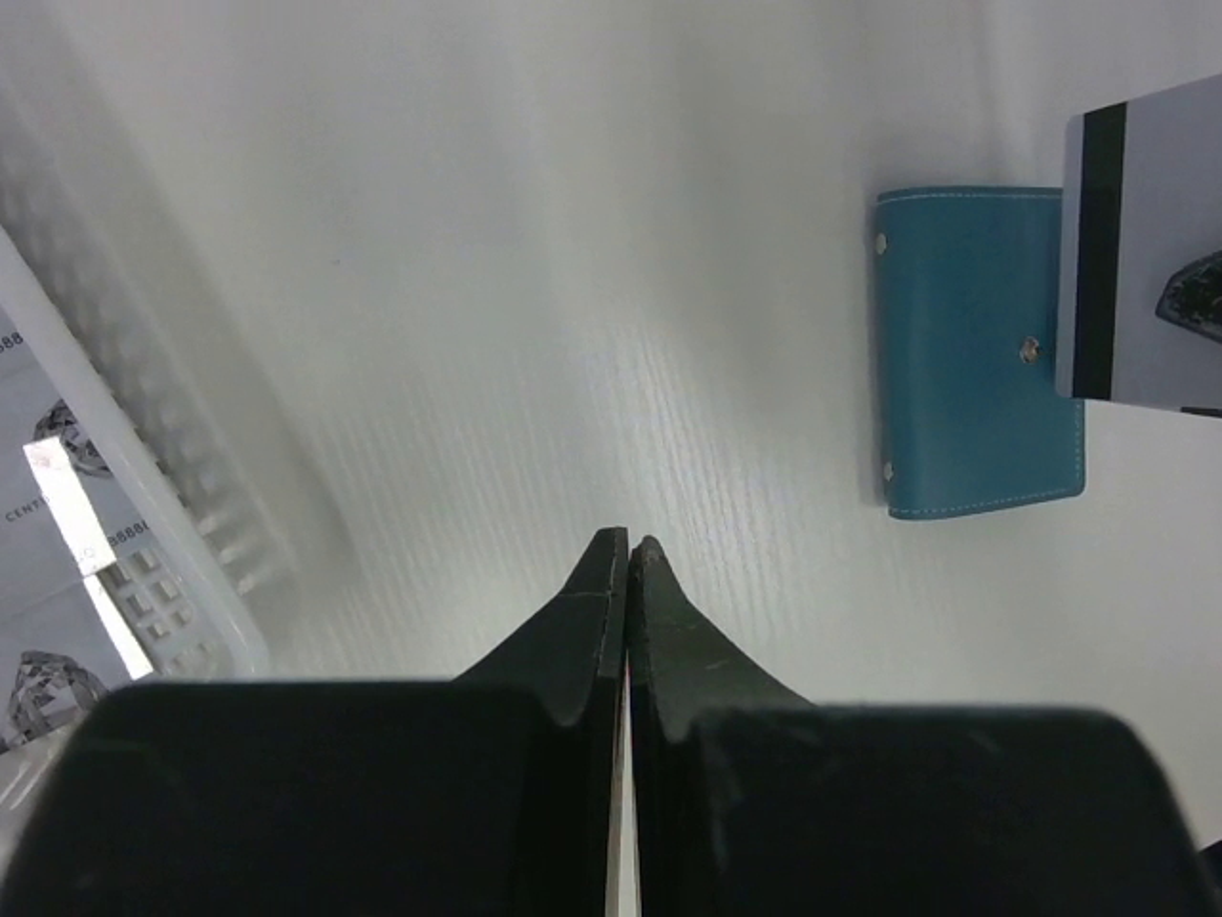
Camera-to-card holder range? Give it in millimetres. 241 mm
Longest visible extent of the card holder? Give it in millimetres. 103 mm
